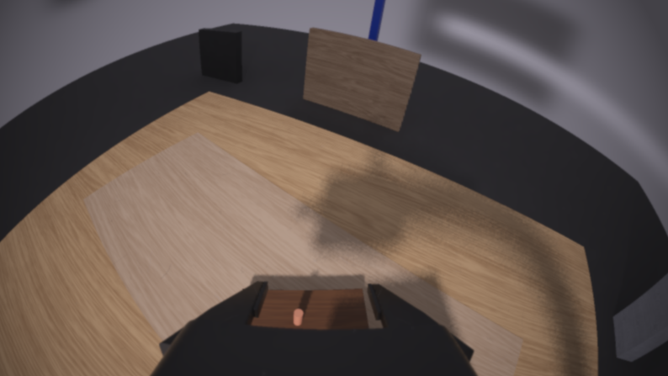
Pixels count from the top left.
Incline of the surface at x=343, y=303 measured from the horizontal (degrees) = 0°
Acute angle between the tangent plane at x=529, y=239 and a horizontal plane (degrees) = 0°
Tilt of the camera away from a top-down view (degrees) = 47°
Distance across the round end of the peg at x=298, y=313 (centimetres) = 0.7 cm
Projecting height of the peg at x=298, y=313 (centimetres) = 2.2 cm
